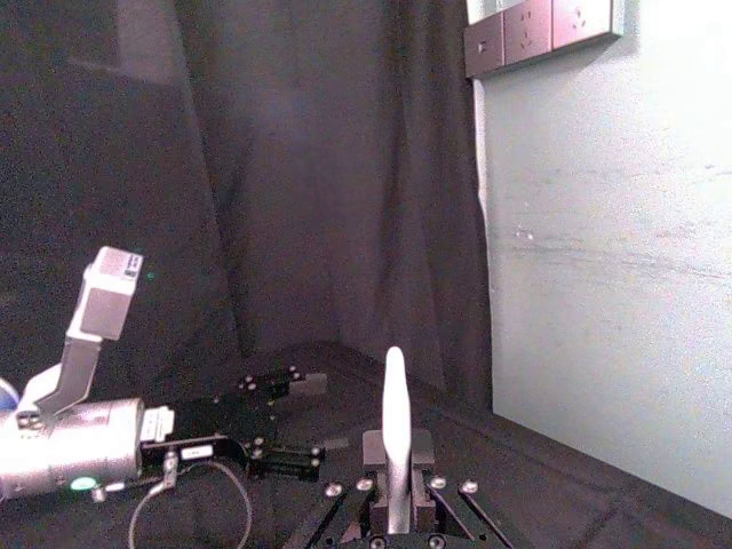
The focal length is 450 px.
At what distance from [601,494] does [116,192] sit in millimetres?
715

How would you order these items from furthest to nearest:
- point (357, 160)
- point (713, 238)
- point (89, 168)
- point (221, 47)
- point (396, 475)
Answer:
point (357, 160)
point (221, 47)
point (89, 168)
point (713, 238)
point (396, 475)

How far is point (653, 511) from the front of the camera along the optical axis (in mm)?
381

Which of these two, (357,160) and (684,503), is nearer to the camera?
(684,503)

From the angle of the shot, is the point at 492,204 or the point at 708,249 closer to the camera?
the point at 708,249

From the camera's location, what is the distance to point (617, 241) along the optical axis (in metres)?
0.686

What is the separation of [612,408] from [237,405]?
2.116 ft

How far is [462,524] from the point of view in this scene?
0.115 metres

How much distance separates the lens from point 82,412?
0.312 meters

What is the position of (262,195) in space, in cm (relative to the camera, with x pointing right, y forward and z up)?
(-17.5, 76.4, 13.6)

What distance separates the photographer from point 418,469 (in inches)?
5.52

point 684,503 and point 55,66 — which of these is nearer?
point 684,503

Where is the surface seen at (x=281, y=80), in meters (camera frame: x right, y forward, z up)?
(-0.137, 0.734, 0.319)

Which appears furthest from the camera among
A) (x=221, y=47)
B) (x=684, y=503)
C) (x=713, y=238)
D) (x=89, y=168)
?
(x=221, y=47)

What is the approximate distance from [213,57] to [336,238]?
35.4cm

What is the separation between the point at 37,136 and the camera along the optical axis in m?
0.612

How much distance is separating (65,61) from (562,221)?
2.559 ft

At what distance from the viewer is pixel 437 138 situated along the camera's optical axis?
0.829m

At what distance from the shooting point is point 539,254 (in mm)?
798

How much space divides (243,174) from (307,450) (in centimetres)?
52.7

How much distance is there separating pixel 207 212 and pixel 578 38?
2.013ft

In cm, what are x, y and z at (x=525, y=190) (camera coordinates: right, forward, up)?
(28.4, 79.8, 15.1)

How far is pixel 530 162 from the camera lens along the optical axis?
779 millimetres
